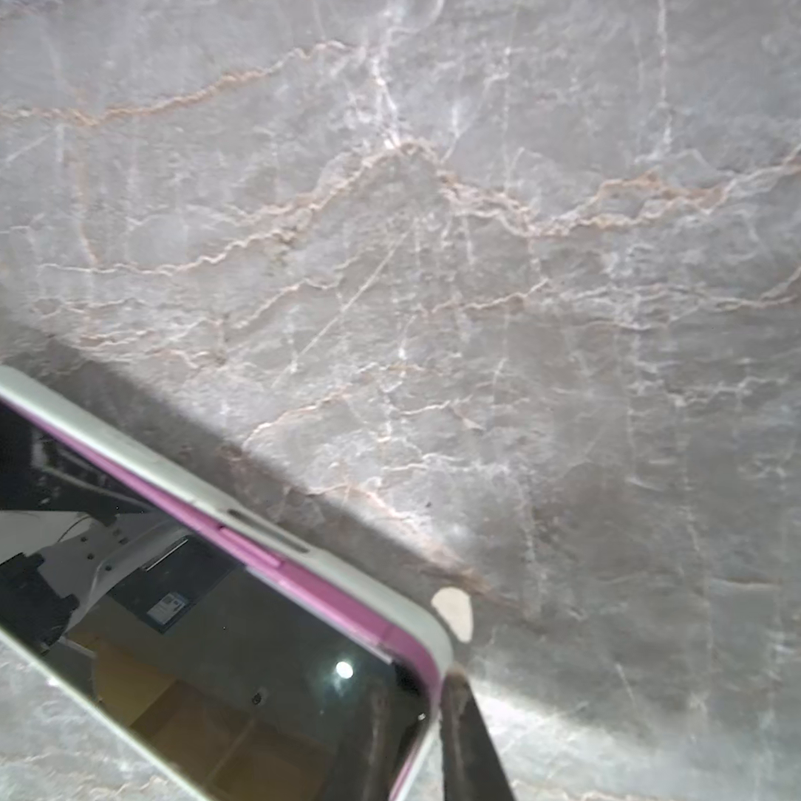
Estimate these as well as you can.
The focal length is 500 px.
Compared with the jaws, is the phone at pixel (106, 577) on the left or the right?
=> left
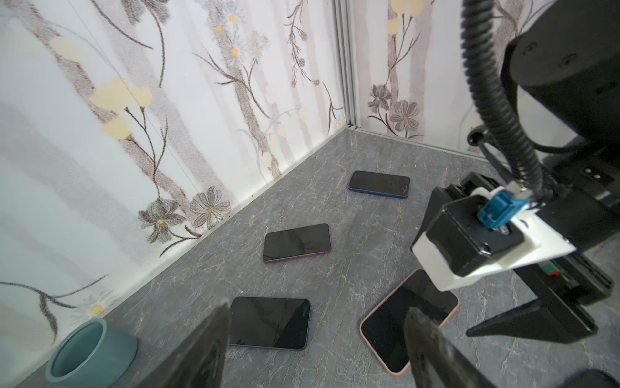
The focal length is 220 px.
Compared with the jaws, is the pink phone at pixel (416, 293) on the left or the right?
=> right
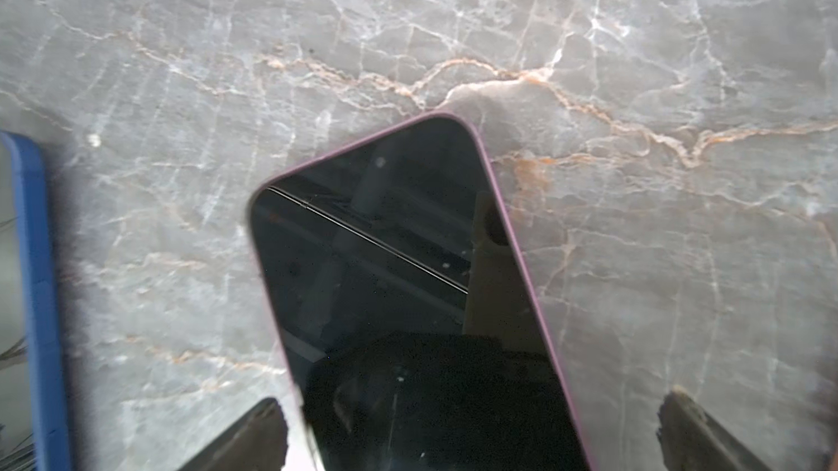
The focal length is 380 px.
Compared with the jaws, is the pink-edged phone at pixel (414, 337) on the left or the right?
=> left
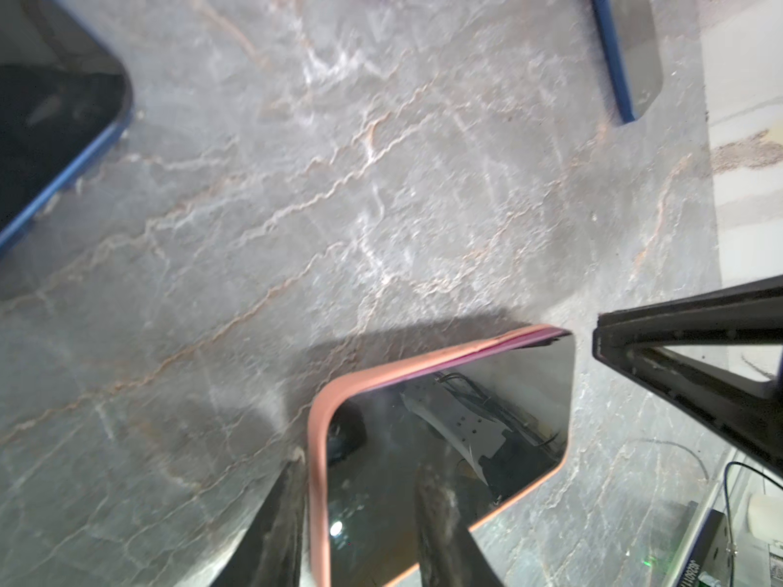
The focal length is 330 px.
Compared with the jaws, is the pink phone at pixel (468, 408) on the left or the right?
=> right
